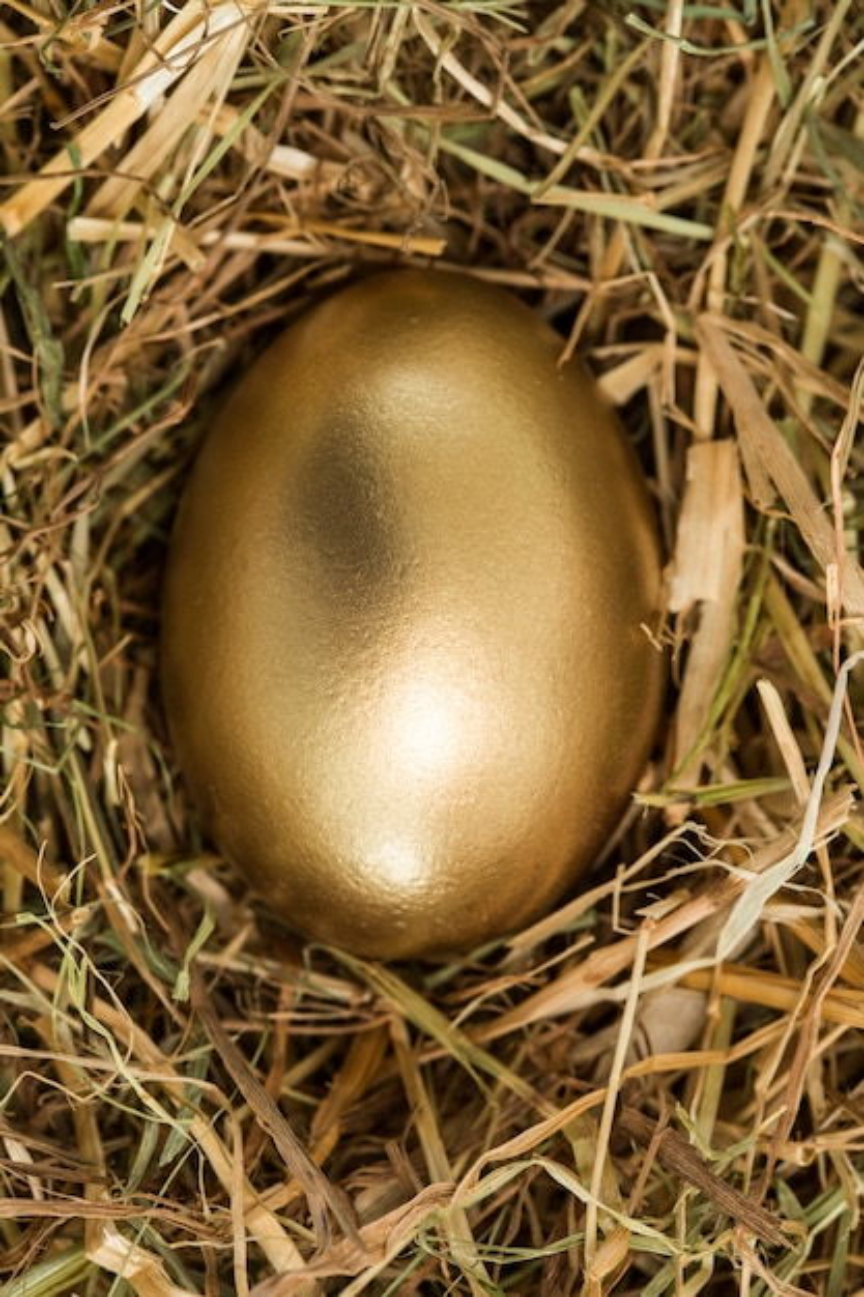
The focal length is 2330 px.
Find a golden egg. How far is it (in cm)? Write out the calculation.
Pixel: (413, 618)
Endpoints: (400, 954), (425, 276)
Apparent size = sqrt((425 - 400)^2 + (954 - 276)^2) = 678 px
True size: about 5.7 cm
Distance = focal length * true size / apparent size = 2330 * 5.7 / 678 = 19.6 cm
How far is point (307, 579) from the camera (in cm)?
19.4
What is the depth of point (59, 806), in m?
0.207
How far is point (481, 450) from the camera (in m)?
0.195
